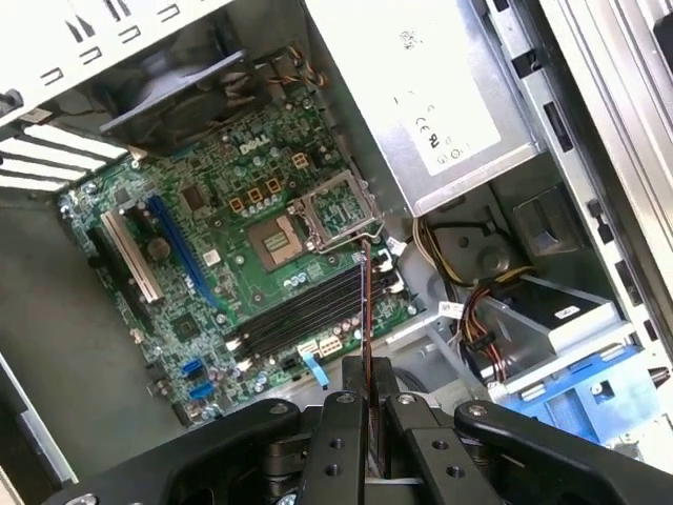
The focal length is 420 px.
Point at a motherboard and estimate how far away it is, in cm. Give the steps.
Location: (223, 247)
Opposite edges: (124, 318), (371, 196)
Size in pixels = sqrt((371 - 124)^2 + (318 - 196)^2) = 275 px
True size ≈ 25.0 cm
Depth = focal length * true size / size in pixels = 420 * 25.0 / 275 = 38.2 cm
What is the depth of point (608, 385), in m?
0.228
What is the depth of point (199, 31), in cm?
21.5
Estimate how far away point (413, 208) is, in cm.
22.7
